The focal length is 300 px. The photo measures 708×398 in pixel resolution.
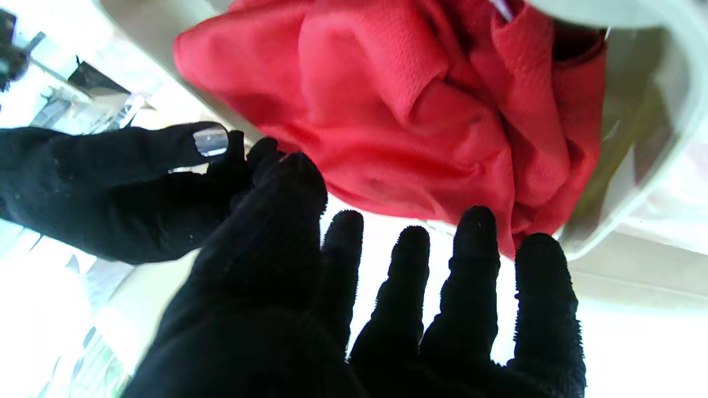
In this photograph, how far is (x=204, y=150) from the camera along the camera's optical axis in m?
0.14

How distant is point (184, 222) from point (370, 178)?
0.10m

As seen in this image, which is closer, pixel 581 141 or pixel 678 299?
pixel 581 141

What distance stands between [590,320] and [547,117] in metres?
0.24

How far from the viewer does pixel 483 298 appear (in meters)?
0.11

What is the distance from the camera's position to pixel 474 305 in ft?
0.35

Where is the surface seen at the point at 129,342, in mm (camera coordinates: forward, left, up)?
(473, 363, -219)

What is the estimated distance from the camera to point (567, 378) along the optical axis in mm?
88

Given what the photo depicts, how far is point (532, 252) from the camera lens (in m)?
0.11

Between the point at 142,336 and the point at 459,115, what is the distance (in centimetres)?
56.5

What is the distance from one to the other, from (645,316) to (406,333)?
26.1cm

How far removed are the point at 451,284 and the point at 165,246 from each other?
0.479 feet

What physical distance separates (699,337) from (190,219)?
378 mm

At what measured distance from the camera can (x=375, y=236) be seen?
1.227 feet

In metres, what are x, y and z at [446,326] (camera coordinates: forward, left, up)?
(0.105, -0.031, -0.043)

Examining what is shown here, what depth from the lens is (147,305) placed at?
50.0 centimetres

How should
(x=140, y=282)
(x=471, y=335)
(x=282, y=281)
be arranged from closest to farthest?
(x=282, y=281) → (x=471, y=335) → (x=140, y=282)

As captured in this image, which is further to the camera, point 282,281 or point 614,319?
point 614,319

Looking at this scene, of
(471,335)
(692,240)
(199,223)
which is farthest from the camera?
(692,240)

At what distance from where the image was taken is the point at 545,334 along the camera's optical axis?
97 mm

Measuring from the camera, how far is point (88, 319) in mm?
539

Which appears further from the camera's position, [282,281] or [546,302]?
[546,302]

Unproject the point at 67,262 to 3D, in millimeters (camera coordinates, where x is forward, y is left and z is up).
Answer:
(663, 649, -129)
